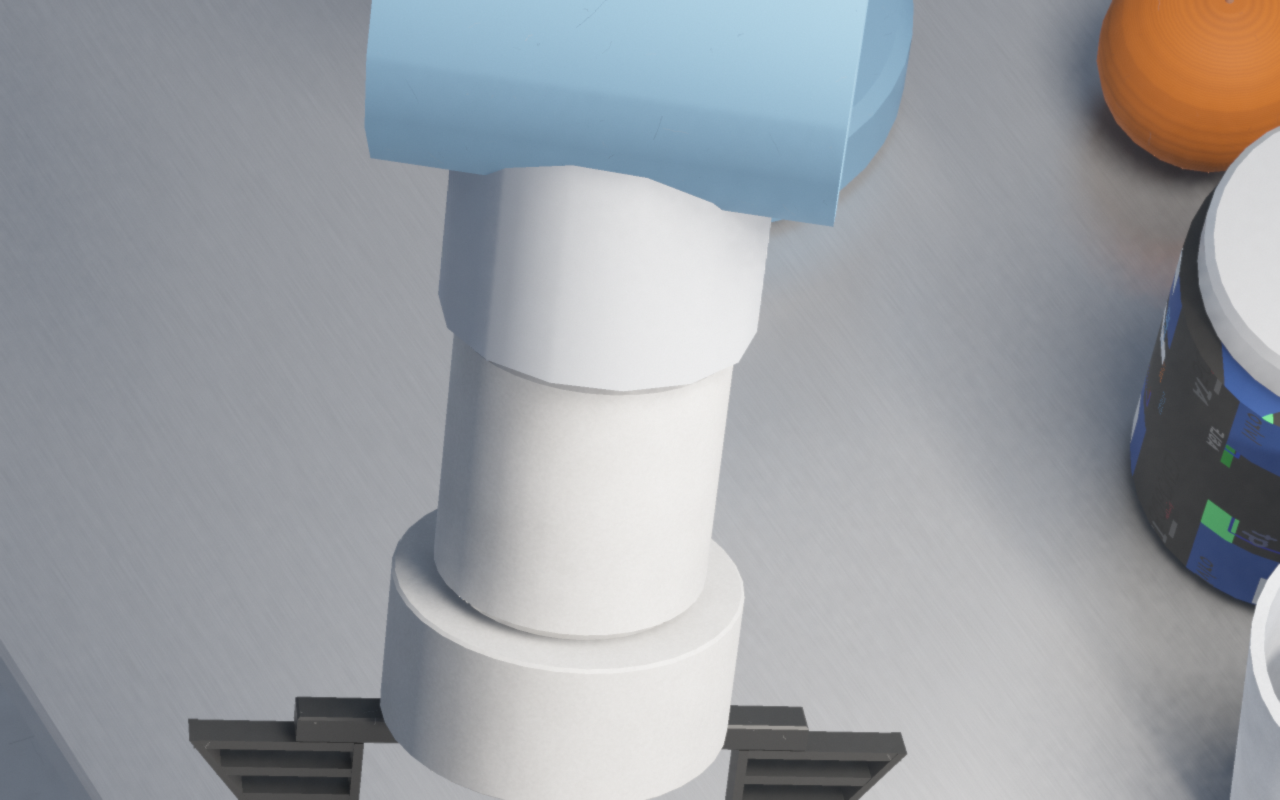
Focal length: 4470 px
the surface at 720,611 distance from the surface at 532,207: 10.5 cm
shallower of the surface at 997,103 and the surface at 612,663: The surface at 612,663
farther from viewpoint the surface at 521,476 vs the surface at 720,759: The surface at 720,759
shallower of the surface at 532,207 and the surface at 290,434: The surface at 532,207
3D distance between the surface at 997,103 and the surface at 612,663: 38.2 cm
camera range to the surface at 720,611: 87.9 cm
